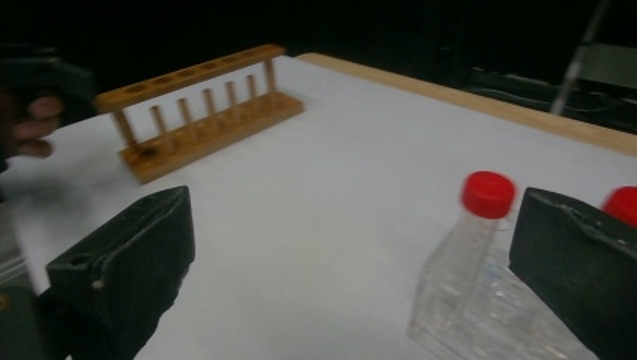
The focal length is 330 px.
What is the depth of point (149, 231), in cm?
6.7
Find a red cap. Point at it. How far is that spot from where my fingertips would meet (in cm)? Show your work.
Where the fingertips would meet: pixel (343, 198), depth: about 11.2 cm
Red cap: pixel (490, 189), depth: about 13.5 cm
Forward = object depth - fingertip depth = 13.5 - 11.2 = 2.3 cm
Right of the fingertips: about 6.3 cm
Down from the fingertips: about -0.2 cm
Straight-line distance = sqrt(forward^2 + right^2 + down^2) = sqrt(2.3^2 + 6.3^2 + (-0.2)^2) = 6.7 cm
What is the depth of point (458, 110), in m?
0.46
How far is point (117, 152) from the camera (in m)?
0.42
